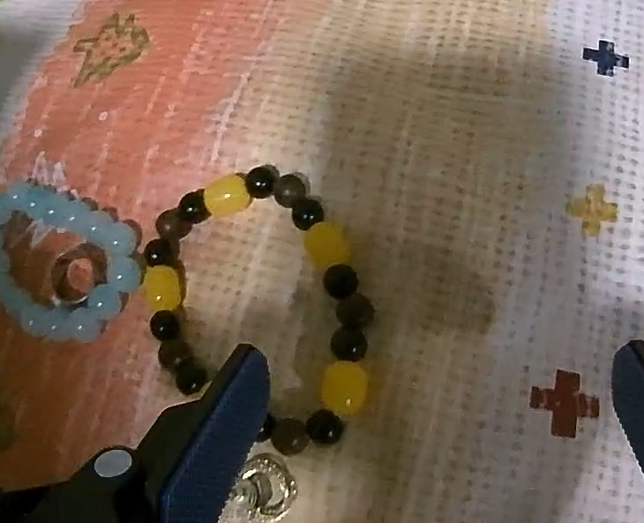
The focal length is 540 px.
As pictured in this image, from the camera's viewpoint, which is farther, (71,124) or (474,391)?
(71,124)

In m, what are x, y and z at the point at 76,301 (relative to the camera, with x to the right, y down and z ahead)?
(-0.085, 0.014, 0.172)

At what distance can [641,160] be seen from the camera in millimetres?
143

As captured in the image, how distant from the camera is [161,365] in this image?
0.159 m

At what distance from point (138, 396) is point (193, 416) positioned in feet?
0.244

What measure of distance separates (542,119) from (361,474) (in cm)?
11.9

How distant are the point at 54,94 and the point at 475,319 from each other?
0.189 meters

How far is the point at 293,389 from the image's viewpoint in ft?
0.488

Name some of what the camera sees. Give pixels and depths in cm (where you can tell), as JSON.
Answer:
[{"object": "pale blue bead bracelet", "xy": [46, 258]}, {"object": "small silvery trinket", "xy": [262, 496], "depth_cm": 14.2}, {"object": "yellow-and-dark bead bracelet", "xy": [262, 302]}]

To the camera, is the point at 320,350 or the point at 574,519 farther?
the point at 320,350

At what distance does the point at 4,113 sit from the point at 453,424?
22.1cm

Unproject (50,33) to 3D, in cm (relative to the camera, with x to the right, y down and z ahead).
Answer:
(-13.4, -10.1, 21.8)

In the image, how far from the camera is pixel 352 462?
0.456ft

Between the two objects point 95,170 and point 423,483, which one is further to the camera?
point 95,170

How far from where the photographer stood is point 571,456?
0.126 meters

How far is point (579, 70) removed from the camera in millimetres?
157

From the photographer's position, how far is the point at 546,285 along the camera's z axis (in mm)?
142

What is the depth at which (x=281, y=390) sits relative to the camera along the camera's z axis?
150 mm
